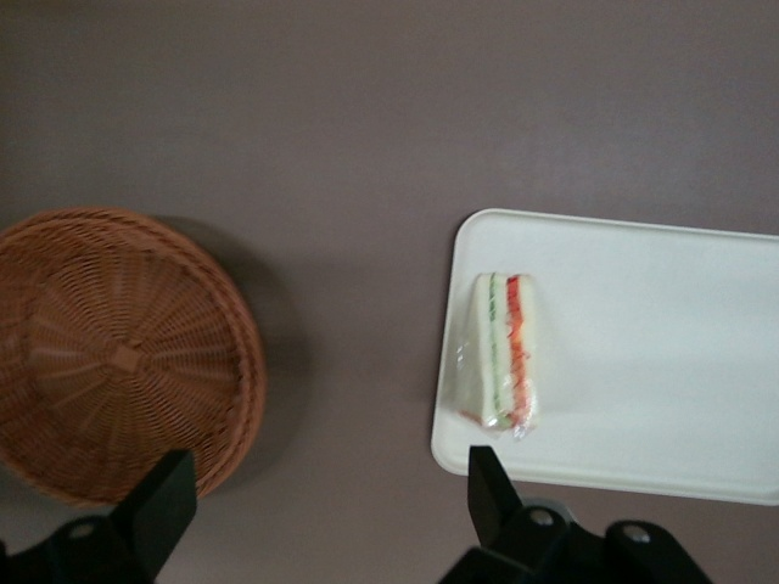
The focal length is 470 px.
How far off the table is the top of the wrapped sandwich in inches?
4.2 in

